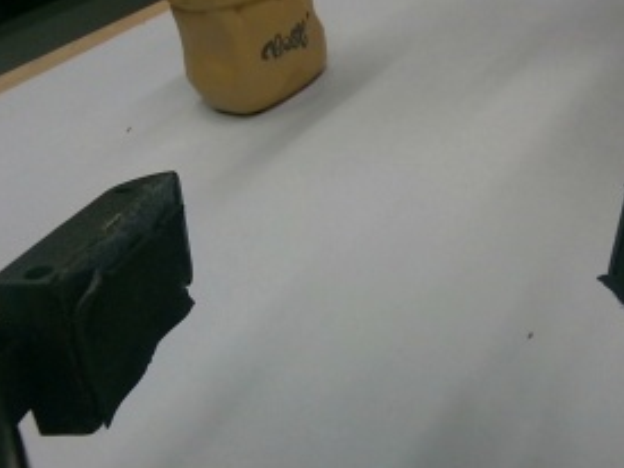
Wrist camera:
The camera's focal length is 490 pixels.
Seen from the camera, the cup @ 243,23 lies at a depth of 250 mm.
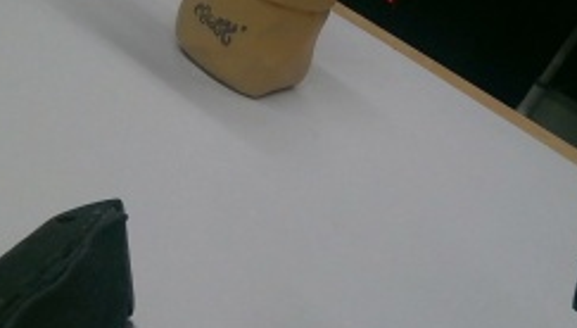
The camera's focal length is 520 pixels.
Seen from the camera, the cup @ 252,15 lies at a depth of 280 mm.
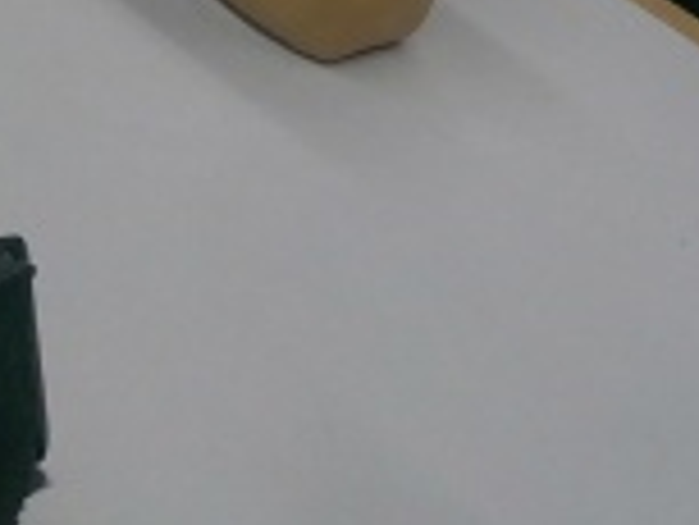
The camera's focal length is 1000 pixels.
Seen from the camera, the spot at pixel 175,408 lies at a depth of 189 mm.
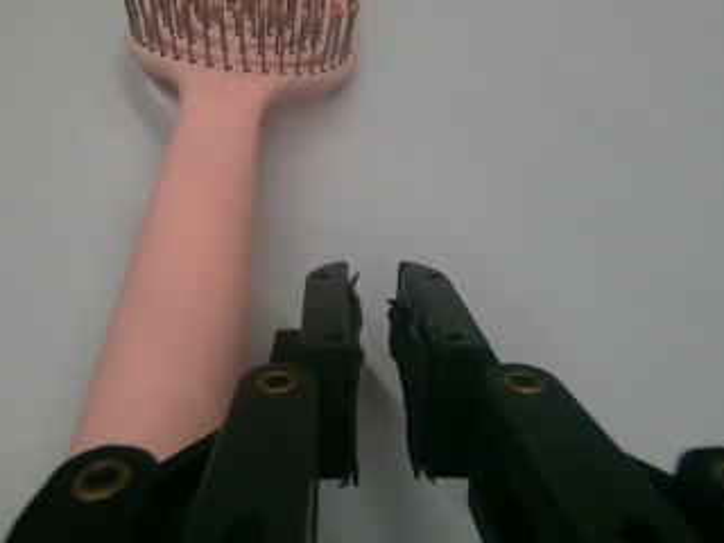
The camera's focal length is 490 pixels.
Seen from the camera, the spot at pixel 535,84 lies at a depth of 178 mm.
